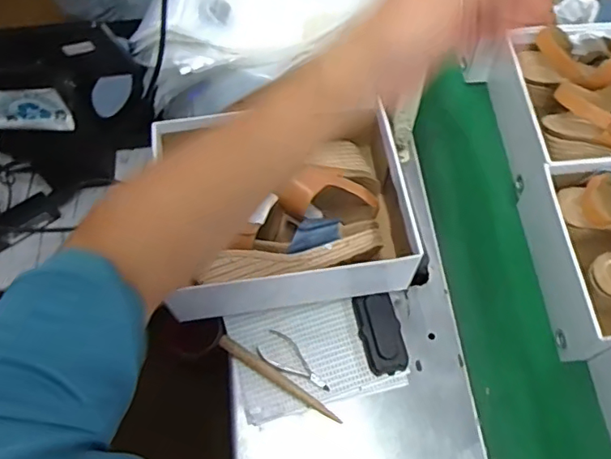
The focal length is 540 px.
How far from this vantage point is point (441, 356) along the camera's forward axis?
0.683 meters

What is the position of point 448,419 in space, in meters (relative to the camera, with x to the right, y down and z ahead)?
(0.171, 0.228, 0.642)

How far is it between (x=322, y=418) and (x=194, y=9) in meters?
0.560

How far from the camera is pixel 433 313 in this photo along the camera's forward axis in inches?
27.84

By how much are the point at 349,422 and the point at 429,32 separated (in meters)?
0.475

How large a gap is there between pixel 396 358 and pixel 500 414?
14.5 cm

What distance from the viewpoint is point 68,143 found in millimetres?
846

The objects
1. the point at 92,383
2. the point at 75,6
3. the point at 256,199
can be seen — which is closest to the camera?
the point at 92,383

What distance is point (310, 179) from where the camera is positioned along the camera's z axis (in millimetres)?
671

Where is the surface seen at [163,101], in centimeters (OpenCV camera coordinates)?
(-20.8, -18.6, 78.2)

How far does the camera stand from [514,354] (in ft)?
2.271

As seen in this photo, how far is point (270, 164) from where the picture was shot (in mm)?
338

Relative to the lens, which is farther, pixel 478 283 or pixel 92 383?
pixel 478 283

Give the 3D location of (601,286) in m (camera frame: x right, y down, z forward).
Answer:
(0.361, 0.070, 0.653)

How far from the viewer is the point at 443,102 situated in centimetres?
88.8

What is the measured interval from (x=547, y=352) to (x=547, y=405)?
67mm

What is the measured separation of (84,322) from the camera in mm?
304

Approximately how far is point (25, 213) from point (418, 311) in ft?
1.900

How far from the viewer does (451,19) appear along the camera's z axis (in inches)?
13.04

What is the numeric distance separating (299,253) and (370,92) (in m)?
0.326

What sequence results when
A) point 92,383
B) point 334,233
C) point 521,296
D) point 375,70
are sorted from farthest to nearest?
point 521,296 → point 334,233 → point 375,70 → point 92,383

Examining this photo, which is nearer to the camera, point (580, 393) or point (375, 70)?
point (375, 70)

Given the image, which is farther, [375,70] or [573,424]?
[573,424]
